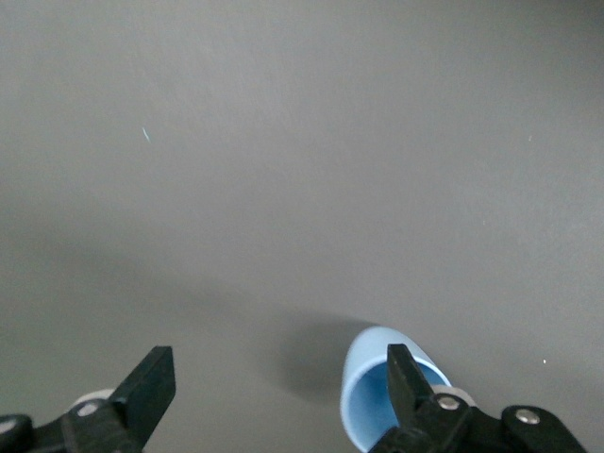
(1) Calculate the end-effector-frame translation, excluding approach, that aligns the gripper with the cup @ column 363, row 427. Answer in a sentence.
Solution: Along its own axes, the gripper should go toward the cup @ column 363, row 427 by 53 millimeters to the right and 89 millimeters down.
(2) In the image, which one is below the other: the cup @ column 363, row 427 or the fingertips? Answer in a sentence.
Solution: The cup @ column 363, row 427 appears below the fingertips in the image.
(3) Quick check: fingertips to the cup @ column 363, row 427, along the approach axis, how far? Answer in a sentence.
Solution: The cup @ column 363, row 427 lies ahead of the gripper tips, along the gripper axis, by 93 millimeters.
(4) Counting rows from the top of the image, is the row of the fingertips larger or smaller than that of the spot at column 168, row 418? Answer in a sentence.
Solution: The row number is smaller for the fingertips.
